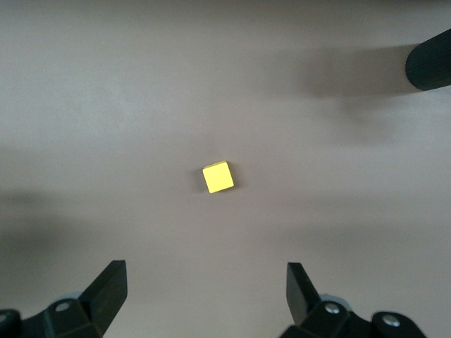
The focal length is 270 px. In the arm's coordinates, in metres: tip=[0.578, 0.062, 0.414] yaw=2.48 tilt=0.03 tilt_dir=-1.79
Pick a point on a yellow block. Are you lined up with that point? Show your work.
Yellow block: pixel (216, 174)
Going straight down, the gripper lands at: (222, 184)
Error right in the image: about -0.011 m
Error up in the image: about 0.021 m
Image right, in the arm's axes = (cos(yaw), sin(yaw)) = (cos(2.48), sin(2.48)) = (-0.789, 0.614)
Image up, in the arm's axes = (-sin(yaw), cos(yaw)) = (-0.614, -0.789)
Move = error right * image right + error up * image up = -0.011 * (-0.789, 0.614) + 0.021 * (-0.614, -0.789) = (-0.004, -0.023) m
Goal = tip + move = (0.578, 0.062) + (-0.004, -0.023) = (0.574, 0.039) m
Length of the move = sqrt((-0.004)^2 + (-0.023)^2) = 0.023 m
Lined up (within 0.02 m)? 0.023 >= 0.02, so no
